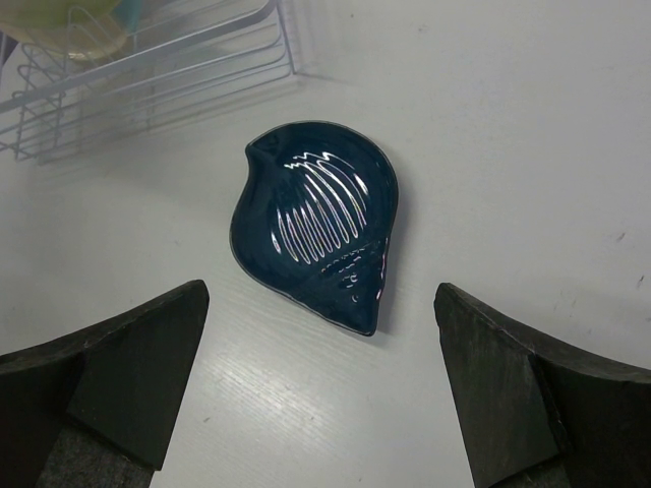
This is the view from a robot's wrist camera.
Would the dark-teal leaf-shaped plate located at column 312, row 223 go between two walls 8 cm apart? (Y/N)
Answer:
N
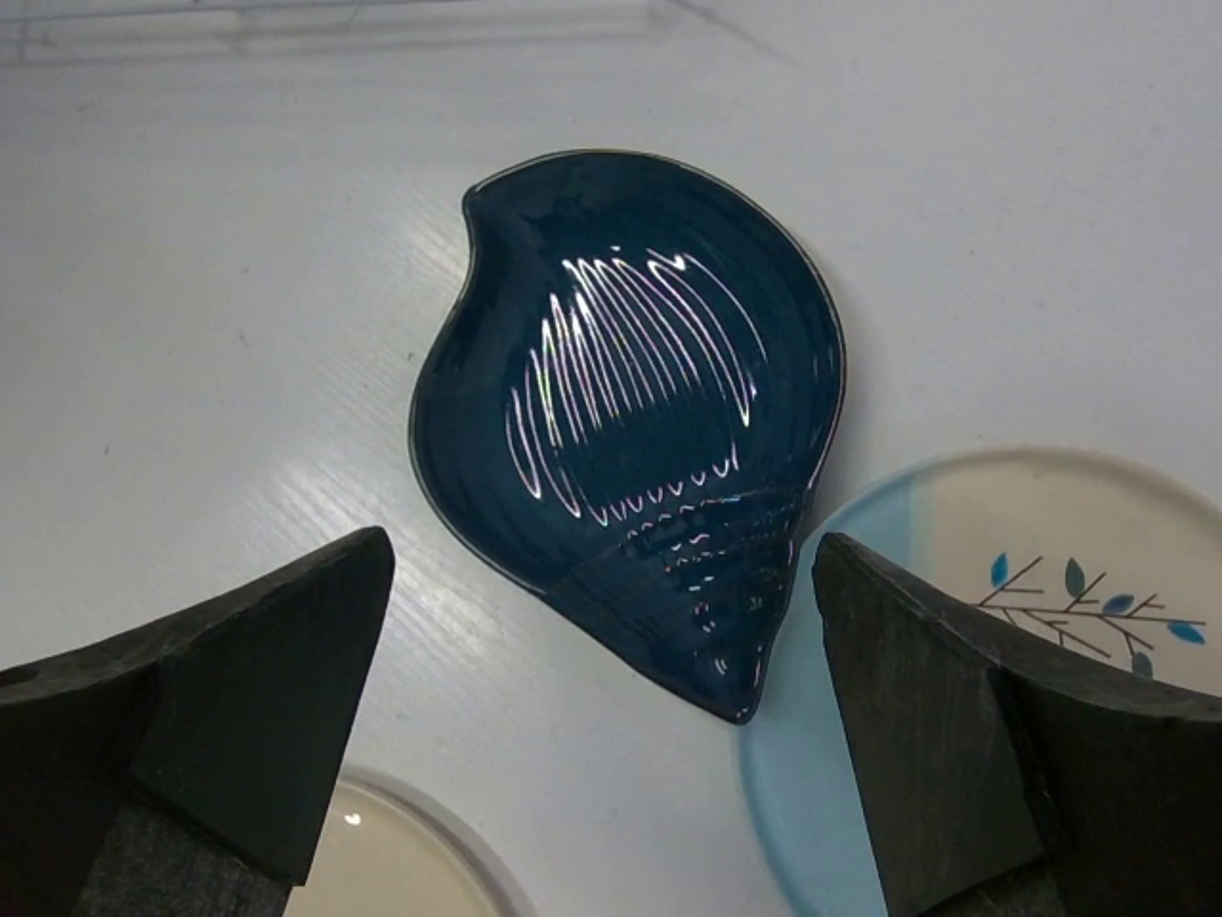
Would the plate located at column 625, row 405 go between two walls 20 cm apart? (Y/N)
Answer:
Y
